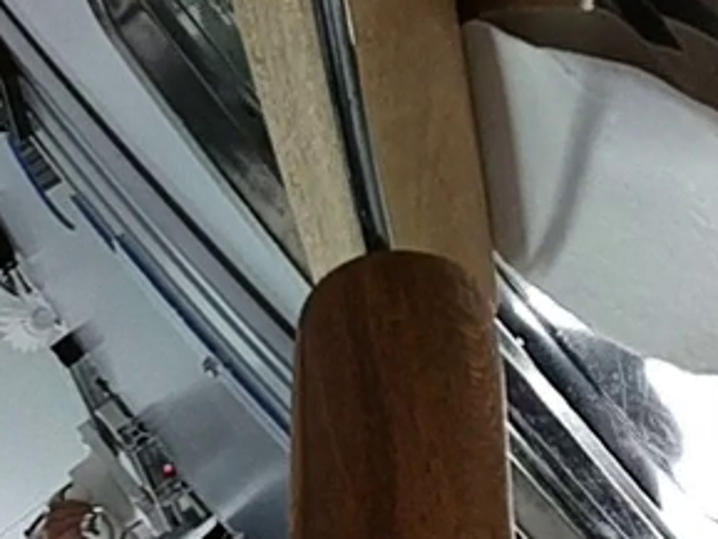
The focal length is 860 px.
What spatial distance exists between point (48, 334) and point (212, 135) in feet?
2.131

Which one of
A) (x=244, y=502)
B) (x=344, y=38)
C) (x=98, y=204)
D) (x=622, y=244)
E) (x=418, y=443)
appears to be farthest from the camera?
(x=244, y=502)

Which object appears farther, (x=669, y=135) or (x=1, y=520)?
(x=1, y=520)

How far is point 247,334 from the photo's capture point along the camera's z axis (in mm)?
365

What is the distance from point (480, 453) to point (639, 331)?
9.4 centimetres

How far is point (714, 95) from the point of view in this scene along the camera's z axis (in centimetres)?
12.7

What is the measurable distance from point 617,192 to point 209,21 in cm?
14.1

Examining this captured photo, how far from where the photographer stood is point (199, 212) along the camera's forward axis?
0.355m

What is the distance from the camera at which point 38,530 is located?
923 mm

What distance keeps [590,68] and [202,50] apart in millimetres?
151

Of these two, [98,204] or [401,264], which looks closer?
[401,264]

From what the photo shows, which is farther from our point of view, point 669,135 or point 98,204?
point 98,204

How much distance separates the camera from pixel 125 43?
0.285 m

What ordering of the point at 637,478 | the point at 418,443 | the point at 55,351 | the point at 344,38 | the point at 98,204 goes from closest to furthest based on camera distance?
1. the point at 418,443
2. the point at 344,38
3. the point at 637,478
4. the point at 98,204
5. the point at 55,351

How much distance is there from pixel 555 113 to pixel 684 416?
80 millimetres

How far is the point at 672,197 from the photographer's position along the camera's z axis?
5.71 inches

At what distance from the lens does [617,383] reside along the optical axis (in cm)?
19.7

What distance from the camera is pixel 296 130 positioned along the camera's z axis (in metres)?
0.153

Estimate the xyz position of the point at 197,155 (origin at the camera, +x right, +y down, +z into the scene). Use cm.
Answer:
(-5.7, -3.9, 29.4)

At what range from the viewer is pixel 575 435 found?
227 millimetres

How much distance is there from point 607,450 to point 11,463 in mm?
2160

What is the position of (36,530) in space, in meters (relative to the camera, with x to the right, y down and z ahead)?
(-0.391, 0.321, 0.963)

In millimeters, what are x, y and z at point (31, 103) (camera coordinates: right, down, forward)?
(-183, -88, 446)
